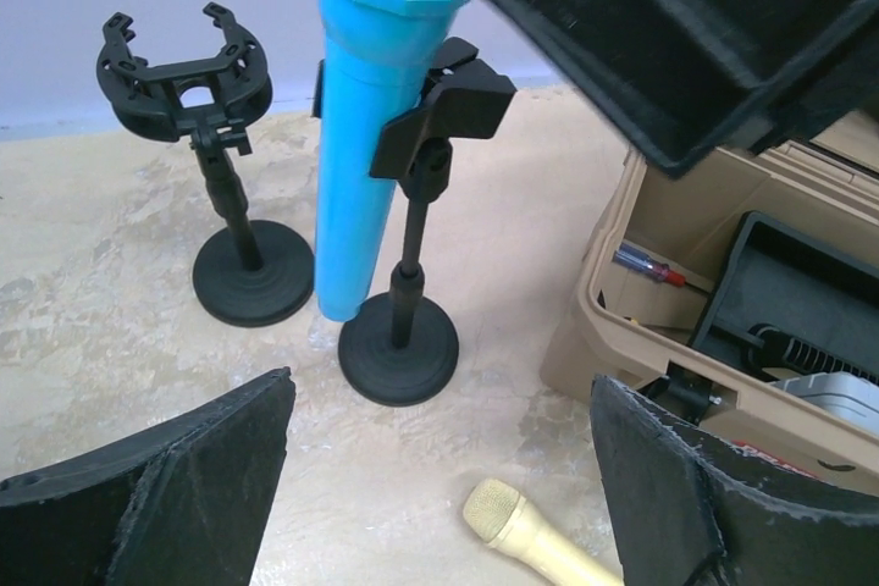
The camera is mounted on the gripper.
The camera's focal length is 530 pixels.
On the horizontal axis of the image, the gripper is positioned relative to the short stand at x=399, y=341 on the right.
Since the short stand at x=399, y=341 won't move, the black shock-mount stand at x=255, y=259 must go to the right in the image to meet it.
